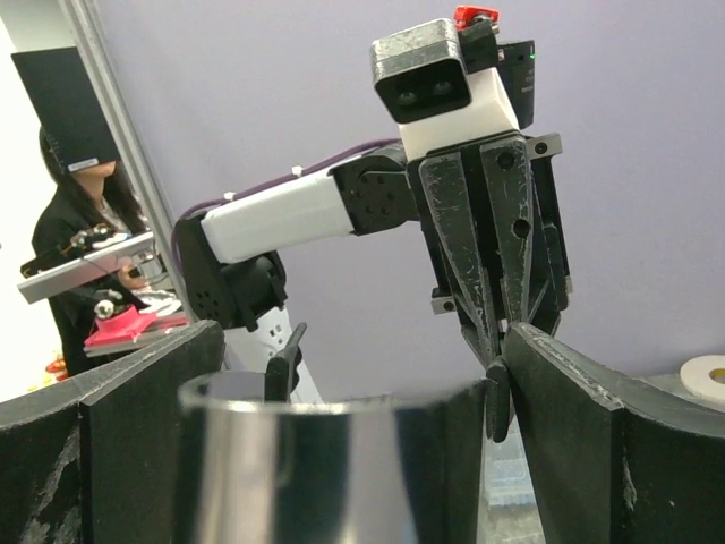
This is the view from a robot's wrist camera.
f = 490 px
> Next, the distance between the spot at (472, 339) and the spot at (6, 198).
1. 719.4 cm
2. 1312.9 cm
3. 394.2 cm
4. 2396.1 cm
3
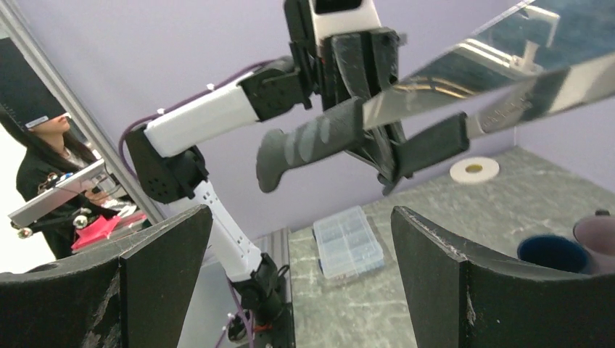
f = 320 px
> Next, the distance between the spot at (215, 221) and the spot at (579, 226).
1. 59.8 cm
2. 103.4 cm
1
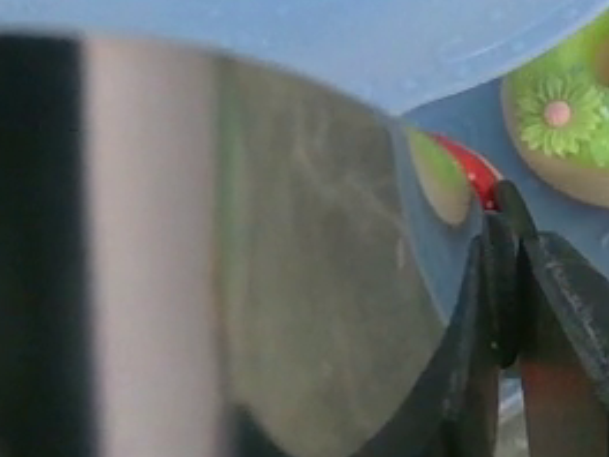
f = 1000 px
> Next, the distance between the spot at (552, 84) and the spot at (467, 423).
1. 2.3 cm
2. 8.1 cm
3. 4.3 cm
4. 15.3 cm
4
